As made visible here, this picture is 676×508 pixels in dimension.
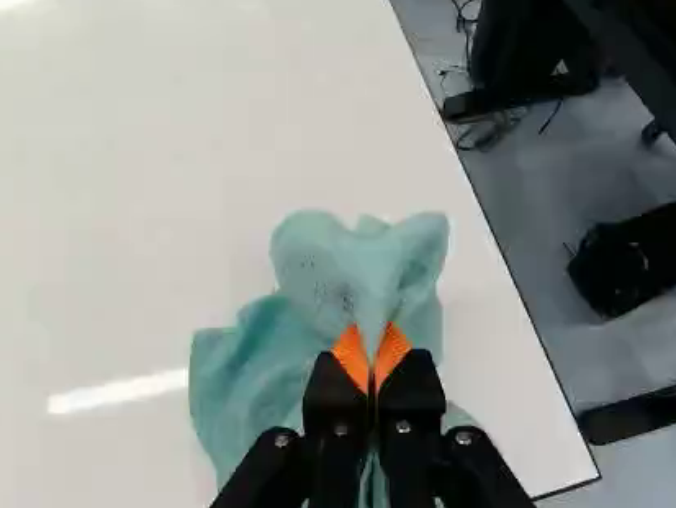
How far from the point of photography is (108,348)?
34.4cm

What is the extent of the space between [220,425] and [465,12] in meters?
1.902

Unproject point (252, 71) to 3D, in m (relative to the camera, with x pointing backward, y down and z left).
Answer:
(-0.474, -0.212, 0.098)

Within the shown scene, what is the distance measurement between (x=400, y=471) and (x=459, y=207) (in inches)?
12.00

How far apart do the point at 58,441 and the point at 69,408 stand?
25 millimetres

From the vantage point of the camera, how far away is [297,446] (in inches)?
4.89

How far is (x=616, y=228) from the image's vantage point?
964mm

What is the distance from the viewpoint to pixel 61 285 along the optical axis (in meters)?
0.373

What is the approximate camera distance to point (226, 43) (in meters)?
0.498

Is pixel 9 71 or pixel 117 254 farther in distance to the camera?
pixel 9 71

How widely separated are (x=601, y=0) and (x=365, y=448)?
84.7cm

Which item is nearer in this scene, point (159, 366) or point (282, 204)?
point (159, 366)

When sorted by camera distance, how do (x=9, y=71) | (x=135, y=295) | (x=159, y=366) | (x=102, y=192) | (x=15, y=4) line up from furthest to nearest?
1. (x=15, y=4)
2. (x=9, y=71)
3. (x=102, y=192)
4. (x=135, y=295)
5. (x=159, y=366)

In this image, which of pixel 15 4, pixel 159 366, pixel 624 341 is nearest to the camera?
pixel 159 366

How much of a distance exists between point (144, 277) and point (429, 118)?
0.328m

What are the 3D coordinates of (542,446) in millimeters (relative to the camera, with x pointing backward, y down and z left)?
(-279, 147, -156)

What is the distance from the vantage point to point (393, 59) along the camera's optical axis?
1.534 ft

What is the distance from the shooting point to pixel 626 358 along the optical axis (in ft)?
3.376

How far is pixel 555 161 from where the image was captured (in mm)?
1323

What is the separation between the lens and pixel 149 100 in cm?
46.6

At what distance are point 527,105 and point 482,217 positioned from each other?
4.311 ft

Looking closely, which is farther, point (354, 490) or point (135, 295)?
point (135, 295)

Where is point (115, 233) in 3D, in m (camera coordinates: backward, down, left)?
(-0.393, -0.019, 0.212)
